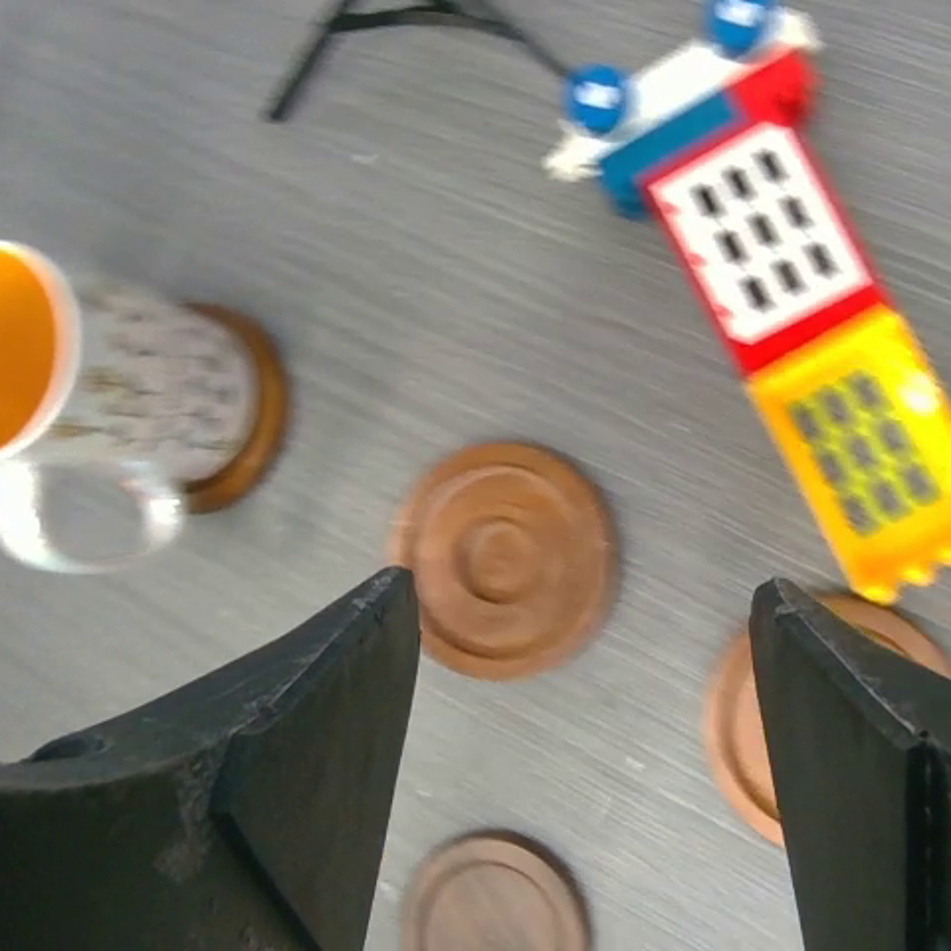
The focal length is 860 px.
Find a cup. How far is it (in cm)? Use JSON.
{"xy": [123, 405], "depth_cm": 34.3}
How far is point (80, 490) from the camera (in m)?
0.377
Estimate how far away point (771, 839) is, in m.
0.359
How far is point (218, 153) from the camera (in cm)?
45.5
